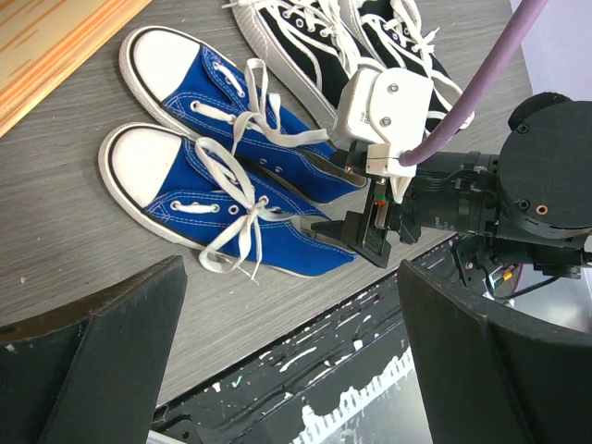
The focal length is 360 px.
If the gripper were to line up with the black-and-white shoe at column 387, row 25, would it shift left or right?
Answer:
Right.
